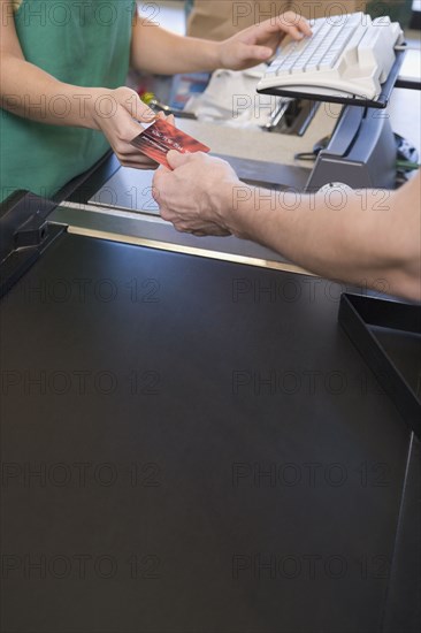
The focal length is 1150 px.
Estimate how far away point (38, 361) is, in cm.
118.8
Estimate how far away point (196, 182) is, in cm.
119.1
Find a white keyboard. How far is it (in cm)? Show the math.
Pixel: (337, 58)
Opposite edges: (260, 81), (403, 38)
Apparent span = √((403 - 260)² + (81 - 38)²) = 149 px
Physical span ≈ 18.1 cm
Distance = focal length × physical span / apparent span = 1150 × 18.1 / 149 = 139.7 cm
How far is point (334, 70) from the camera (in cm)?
137.4
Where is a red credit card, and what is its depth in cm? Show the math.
Pixel: (166, 142)
Opposite edges: (134, 139), (209, 147)
Apparent span = √((209 - 134)² + (147 - 139)²) = 75 px
Physical span ≈ 8.5 cm
Distance = focal length × physical span / apparent span = 1150 × 8.5 / 75 = 130.3 cm
